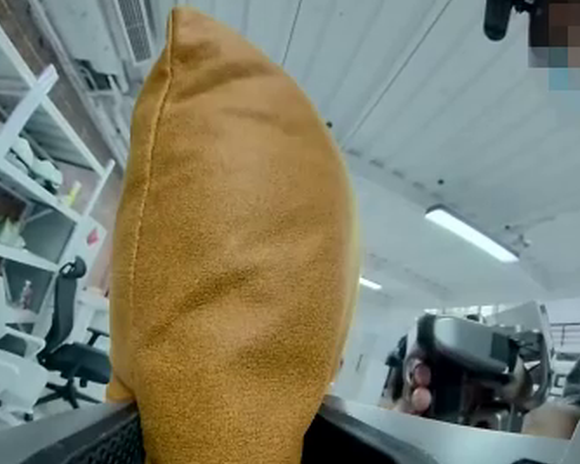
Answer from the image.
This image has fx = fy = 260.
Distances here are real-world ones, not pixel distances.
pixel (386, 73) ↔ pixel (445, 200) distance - 4.9 feet
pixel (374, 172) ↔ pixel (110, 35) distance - 7.8 feet
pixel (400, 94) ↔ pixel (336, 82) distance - 1.5 feet
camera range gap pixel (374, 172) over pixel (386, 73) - 2.6 feet
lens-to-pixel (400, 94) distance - 5.9 feet
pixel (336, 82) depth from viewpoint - 6.1 feet
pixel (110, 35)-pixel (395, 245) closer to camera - pixel (110, 35)
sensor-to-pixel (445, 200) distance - 8.6 feet
